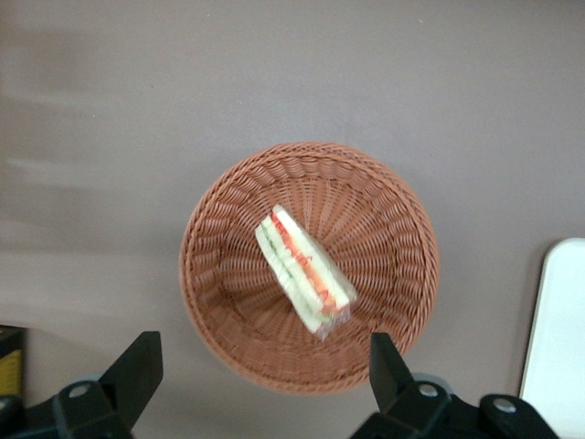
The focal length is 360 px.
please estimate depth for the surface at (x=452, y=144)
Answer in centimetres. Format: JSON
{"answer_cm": 43.4}
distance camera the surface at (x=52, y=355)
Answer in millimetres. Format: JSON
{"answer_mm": 477}
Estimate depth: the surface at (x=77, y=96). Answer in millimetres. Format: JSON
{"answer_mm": 436}
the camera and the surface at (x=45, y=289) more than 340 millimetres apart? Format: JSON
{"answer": true}
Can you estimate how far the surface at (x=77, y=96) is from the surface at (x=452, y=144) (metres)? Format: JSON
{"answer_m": 0.468}
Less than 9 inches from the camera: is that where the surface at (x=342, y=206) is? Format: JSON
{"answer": false}
